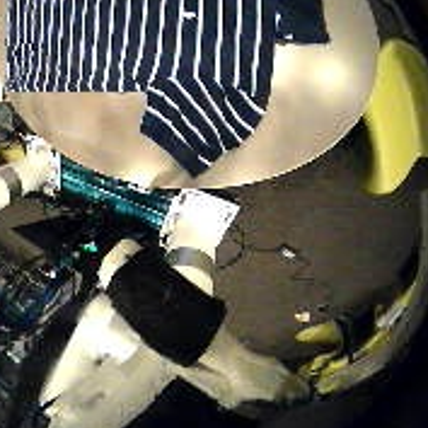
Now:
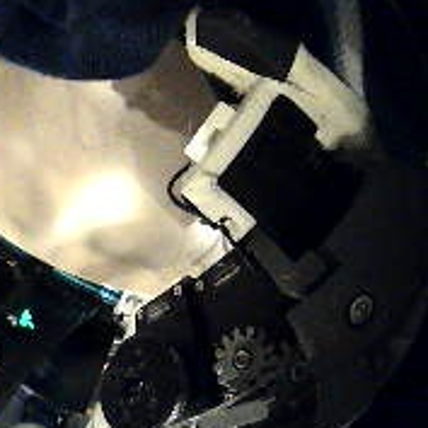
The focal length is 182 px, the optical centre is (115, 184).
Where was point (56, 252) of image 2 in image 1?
[135, 171]
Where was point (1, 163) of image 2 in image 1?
[107, 121]
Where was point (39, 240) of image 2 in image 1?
[125, 165]
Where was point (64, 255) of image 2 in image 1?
[139, 171]
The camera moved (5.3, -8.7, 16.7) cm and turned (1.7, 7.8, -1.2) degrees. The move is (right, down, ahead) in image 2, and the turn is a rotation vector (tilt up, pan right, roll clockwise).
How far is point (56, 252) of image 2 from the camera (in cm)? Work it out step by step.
Match in image 1: (135, 171)
Lens distortion: too large to triangulate
Depth ≈ 18.2 cm
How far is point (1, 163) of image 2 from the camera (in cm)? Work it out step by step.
Match in image 1: (107, 121)
Lens distortion: too large to triangulate
Depth ≈ 15.8 cm
